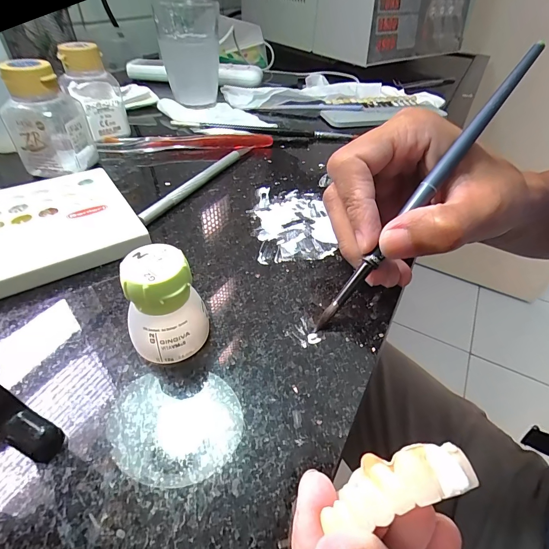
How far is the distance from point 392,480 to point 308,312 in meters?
0.09

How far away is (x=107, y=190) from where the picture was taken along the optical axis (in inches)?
8.73

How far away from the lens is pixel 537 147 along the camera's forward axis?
885 millimetres

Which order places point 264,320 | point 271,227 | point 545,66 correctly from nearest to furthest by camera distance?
point 264,320 → point 271,227 → point 545,66

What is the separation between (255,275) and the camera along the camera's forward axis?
183mm

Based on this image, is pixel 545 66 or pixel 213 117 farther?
pixel 545 66

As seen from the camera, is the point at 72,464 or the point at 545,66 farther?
the point at 545,66

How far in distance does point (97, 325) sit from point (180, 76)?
1.244 feet

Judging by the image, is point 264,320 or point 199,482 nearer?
point 199,482

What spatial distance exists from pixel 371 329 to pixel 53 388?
0.452 ft

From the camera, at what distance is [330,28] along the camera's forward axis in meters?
0.62

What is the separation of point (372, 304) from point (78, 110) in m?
0.25

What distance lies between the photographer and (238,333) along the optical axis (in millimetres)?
154

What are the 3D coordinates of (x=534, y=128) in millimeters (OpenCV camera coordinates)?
(696, -391, 876)

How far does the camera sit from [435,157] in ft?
0.52

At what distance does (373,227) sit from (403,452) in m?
0.09

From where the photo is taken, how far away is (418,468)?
85mm

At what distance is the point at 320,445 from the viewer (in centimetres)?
12.0

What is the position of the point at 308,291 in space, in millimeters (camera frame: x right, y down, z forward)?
(18, 9, 176)

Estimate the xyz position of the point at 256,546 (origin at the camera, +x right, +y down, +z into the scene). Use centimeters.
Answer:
(-0.5, 8.1, 9.9)

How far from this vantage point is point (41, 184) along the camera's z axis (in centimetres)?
22.1

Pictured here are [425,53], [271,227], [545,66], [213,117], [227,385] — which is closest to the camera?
[227,385]

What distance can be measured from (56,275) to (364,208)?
0.16 m
